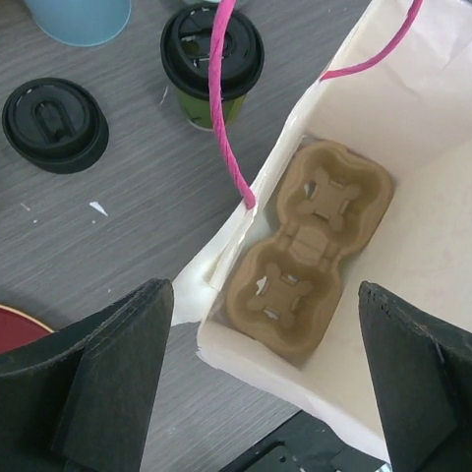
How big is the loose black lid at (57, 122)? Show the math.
Real span ≈ 8.7 cm
Opposite edges: (24, 156), (88, 92)
Span in the image = √((88 - 24)² + (156 - 92)²) = 91 px
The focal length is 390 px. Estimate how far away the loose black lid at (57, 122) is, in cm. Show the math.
Depth = focal length · real span / span in the image = 390 · 8.7 / 91 = 37.3 cm
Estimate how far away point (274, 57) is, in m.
0.460
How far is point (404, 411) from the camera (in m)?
0.098
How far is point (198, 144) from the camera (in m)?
0.429
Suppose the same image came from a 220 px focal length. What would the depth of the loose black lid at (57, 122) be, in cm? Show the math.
Depth = focal length · real span / span in the image = 220 · 8.7 / 91 = 21.0 cm
